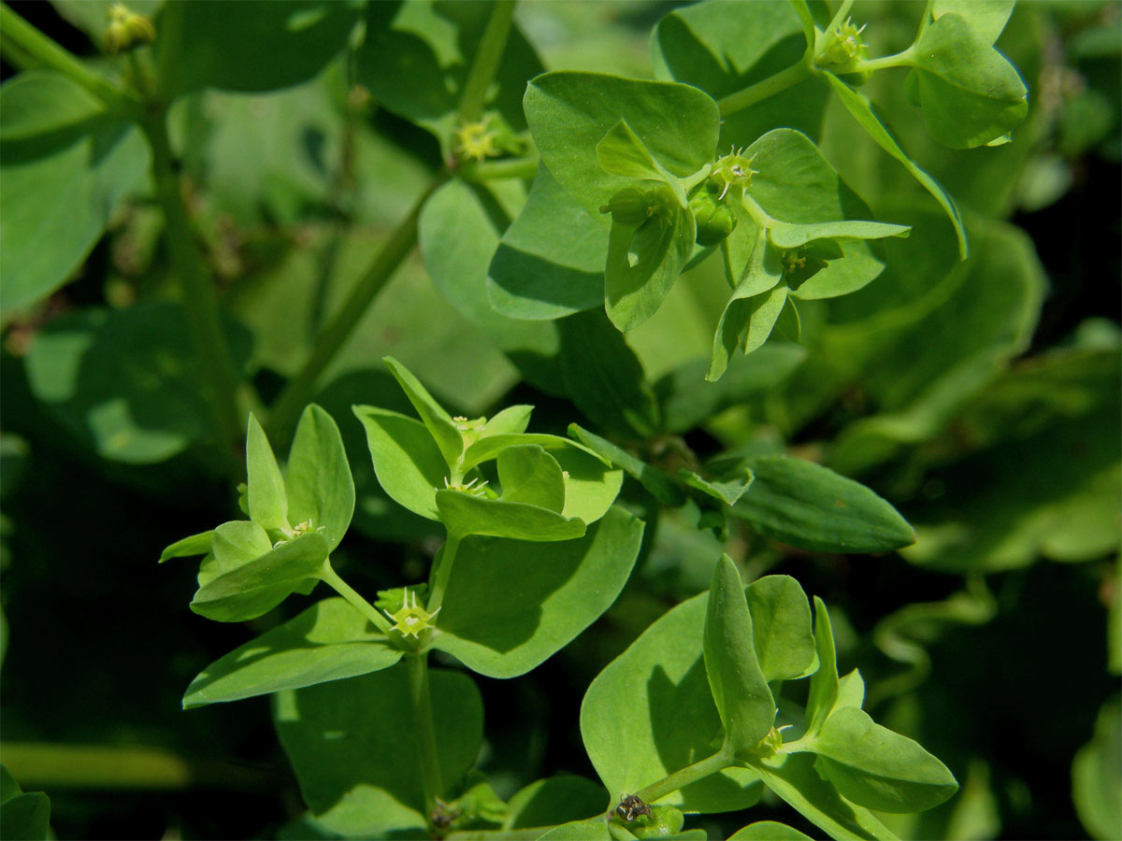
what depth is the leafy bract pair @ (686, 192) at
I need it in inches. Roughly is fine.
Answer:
around 3 in
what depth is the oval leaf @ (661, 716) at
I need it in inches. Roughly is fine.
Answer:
around 3 in
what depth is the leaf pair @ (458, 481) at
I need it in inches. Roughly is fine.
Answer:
around 3 in
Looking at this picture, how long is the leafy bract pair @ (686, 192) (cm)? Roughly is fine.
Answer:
around 2 cm
